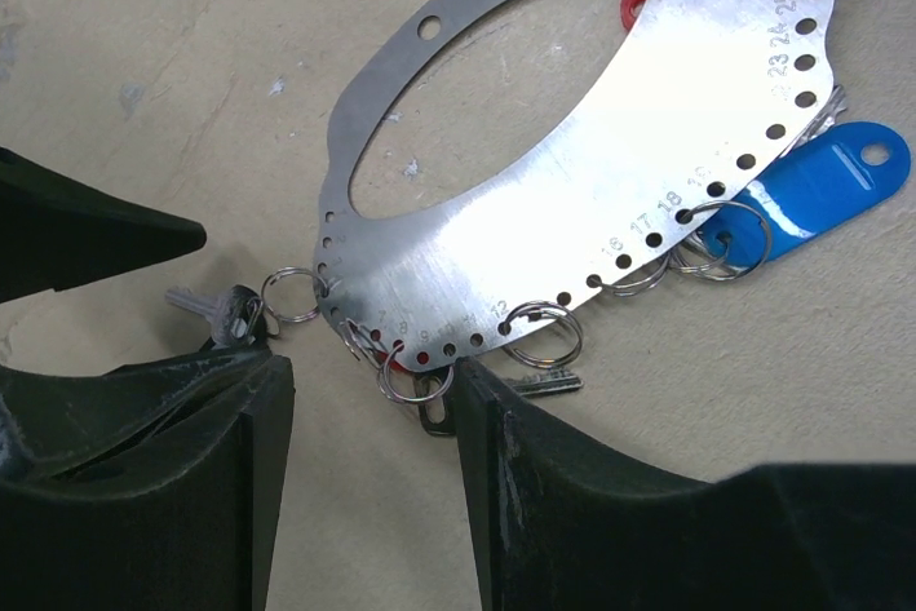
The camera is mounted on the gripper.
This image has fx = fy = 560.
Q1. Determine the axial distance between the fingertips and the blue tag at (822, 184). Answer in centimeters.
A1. 3.2 centimeters

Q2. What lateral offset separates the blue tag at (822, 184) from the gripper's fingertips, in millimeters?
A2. right by 115 millimeters

